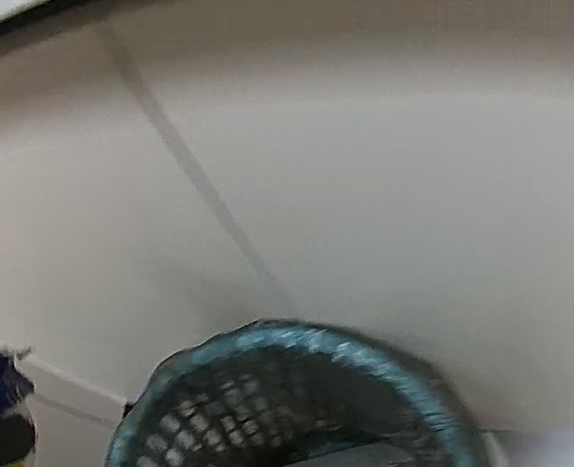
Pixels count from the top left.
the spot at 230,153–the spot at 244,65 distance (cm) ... 5
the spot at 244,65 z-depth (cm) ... 16
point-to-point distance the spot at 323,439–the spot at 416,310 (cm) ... 27
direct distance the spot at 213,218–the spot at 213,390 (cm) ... 19
